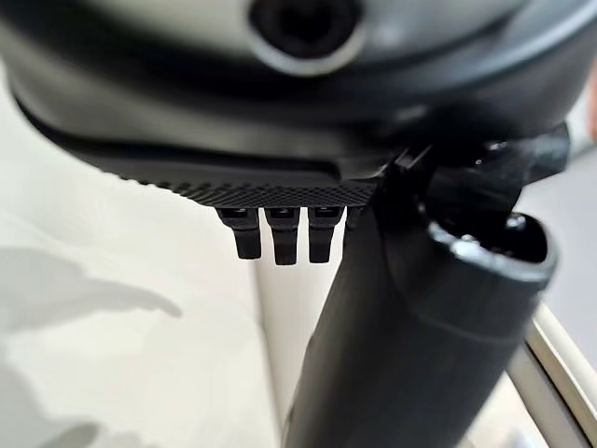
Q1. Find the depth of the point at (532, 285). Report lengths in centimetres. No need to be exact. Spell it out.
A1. five centimetres

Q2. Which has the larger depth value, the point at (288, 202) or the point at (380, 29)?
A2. the point at (288, 202)

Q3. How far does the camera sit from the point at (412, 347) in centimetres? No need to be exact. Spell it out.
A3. six centimetres

